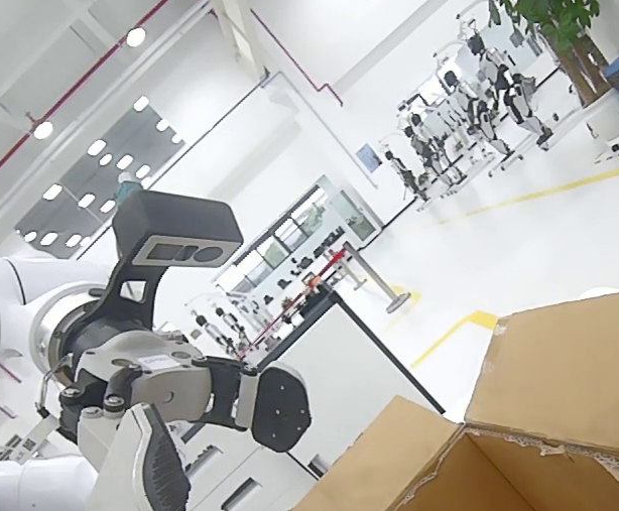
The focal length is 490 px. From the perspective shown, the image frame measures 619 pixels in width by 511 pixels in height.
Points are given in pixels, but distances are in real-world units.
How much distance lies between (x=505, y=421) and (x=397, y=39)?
652.2 cm

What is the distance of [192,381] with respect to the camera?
33.6cm

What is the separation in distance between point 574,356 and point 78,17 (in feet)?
20.220

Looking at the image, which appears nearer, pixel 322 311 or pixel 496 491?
pixel 496 491

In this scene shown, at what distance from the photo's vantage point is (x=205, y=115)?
254.26 inches

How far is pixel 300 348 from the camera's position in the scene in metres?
1.098

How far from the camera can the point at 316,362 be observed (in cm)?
109.8

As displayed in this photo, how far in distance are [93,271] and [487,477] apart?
41.8 cm

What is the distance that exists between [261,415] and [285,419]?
0.017 meters

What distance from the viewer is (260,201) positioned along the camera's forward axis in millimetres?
6335

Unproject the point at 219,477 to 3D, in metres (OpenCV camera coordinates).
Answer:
(-0.201, 0.498, 1.086)

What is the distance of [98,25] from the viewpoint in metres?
5.792

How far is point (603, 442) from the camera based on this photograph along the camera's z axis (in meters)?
0.282

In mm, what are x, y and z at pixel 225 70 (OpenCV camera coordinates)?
(-934, -2108, 6470)

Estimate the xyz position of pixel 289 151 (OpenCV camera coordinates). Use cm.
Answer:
(-19.4, -118.2, 635.7)

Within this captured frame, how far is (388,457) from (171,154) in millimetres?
6347

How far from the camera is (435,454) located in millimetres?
465

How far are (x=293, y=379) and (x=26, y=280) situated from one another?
223mm

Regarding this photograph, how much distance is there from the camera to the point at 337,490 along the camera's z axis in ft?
1.740
